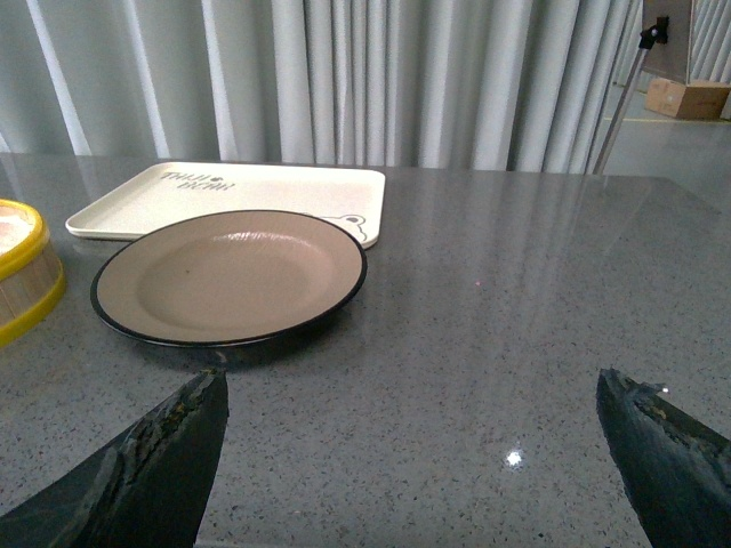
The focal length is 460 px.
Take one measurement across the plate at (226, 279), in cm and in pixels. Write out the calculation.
True span ≈ 21.7 cm
Opposite edges: (91, 298), (365, 259)
Apparent span = √((365 - 91)² + (298 - 259)²) = 277 px
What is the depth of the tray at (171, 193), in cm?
61.4
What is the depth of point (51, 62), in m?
0.719
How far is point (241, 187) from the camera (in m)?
0.679
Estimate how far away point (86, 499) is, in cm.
6.2
